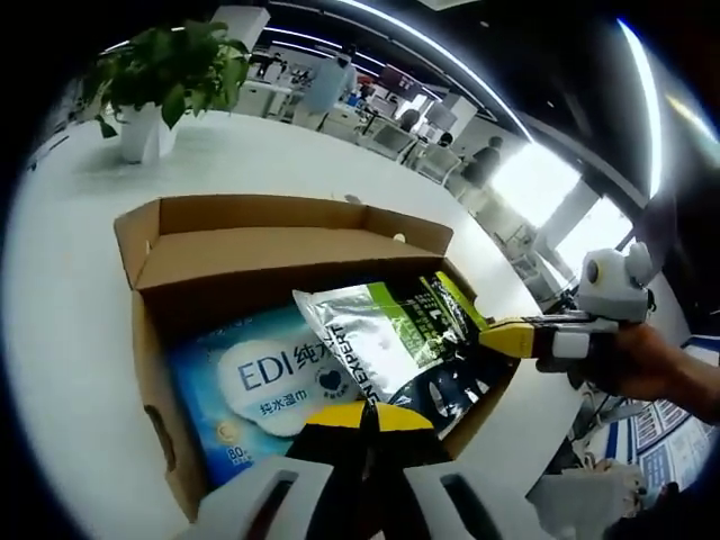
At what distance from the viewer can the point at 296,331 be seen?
6.60 inches

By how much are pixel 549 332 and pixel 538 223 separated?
480.9 centimetres

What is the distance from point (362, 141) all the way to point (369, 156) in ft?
5.741

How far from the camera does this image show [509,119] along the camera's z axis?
11.088ft

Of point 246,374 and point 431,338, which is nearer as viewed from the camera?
point 246,374

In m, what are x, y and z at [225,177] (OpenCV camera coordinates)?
(-0.254, -0.202, 0.321)

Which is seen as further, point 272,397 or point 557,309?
point 557,309

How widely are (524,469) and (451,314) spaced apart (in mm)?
294

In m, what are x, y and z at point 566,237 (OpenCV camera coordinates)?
(3.548, -0.998, 3.146)

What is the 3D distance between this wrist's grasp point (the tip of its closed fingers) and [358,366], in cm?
1.1

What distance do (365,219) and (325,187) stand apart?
16.3cm

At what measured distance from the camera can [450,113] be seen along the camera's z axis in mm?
2622

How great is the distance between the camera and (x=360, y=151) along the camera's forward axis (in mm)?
821

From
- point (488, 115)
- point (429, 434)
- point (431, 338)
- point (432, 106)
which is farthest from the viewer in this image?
point (488, 115)

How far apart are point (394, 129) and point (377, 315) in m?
2.397

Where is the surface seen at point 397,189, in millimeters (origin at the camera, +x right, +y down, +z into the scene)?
(81, -315, 674)

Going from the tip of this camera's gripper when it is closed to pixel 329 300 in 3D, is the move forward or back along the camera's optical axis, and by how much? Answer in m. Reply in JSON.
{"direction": "forward", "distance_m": 0.025}

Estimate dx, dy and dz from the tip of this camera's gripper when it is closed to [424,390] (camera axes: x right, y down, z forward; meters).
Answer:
(0.035, 0.010, 0.010)

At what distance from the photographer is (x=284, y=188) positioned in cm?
37.8

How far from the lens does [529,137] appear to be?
3311 mm

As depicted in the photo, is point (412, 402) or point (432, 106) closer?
point (412, 402)

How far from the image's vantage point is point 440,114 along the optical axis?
2616 mm

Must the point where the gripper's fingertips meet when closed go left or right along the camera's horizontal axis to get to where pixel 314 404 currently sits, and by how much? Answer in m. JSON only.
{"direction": "left", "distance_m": 0.036}

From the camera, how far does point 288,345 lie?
0.159m

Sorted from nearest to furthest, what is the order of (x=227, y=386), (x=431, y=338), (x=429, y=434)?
(x=429, y=434) < (x=227, y=386) < (x=431, y=338)

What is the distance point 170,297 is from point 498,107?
5.640 metres

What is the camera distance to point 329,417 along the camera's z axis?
3.54 inches
